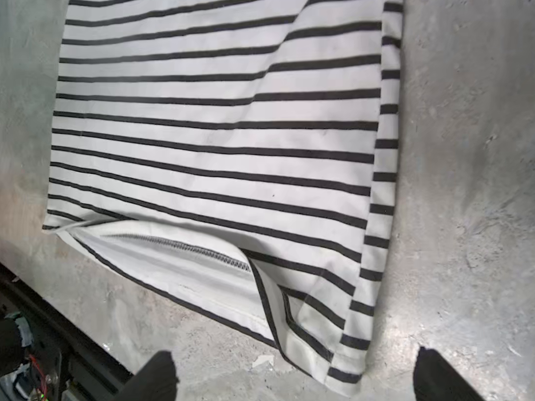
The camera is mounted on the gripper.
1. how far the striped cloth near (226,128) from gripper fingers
Around 196 mm to the striped cloth near (226,128).
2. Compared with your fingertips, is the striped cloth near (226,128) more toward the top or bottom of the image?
The striped cloth near (226,128) is nearer the top of the image than the fingertips.
